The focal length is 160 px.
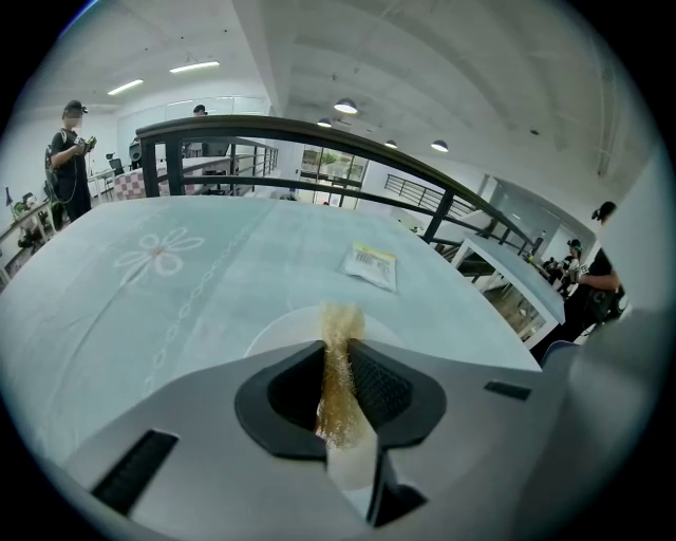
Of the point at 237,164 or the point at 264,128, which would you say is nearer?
the point at 264,128

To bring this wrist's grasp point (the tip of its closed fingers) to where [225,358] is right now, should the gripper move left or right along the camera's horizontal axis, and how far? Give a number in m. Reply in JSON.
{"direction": "left", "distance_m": 0.099}

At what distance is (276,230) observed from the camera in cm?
29.3

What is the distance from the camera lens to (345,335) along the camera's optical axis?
0.11 m

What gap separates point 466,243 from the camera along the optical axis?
2.838 ft

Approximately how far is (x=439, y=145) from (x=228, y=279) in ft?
18.20

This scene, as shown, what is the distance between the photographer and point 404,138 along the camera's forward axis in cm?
483.3

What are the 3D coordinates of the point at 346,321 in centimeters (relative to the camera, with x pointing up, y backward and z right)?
(-4.3, -11.7, 0.8)

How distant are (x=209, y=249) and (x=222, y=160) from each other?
158.4 centimetres

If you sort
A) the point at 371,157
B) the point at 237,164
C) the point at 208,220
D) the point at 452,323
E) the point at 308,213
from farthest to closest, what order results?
1. the point at 237,164
2. the point at 371,157
3. the point at 308,213
4. the point at 208,220
5. the point at 452,323

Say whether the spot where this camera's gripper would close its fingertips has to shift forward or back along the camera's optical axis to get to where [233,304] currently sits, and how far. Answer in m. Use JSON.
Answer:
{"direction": "forward", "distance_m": 0.038}

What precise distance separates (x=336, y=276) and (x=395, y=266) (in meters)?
0.12

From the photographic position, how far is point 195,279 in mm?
156

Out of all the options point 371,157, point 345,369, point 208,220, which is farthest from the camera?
point 371,157

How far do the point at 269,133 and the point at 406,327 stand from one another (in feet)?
2.21

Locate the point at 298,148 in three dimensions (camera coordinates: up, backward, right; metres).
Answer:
(3.886, -4.506, -1.243)

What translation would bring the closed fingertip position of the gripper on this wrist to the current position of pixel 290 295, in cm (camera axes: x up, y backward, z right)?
(1.9, -6.7, -6.0)

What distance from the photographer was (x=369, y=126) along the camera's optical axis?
4398mm

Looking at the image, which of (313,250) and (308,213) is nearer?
(313,250)

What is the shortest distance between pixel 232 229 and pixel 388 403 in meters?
0.32

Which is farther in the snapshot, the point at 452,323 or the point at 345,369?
the point at 452,323

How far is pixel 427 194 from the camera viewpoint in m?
4.89

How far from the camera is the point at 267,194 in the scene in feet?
9.73

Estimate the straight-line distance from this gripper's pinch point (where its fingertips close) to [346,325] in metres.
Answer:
0.01

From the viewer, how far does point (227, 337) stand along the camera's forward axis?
119mm

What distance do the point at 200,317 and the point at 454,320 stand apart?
1.043ft

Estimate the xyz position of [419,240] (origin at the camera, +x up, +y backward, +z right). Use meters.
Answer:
(0.076, -0.442, 0.251)
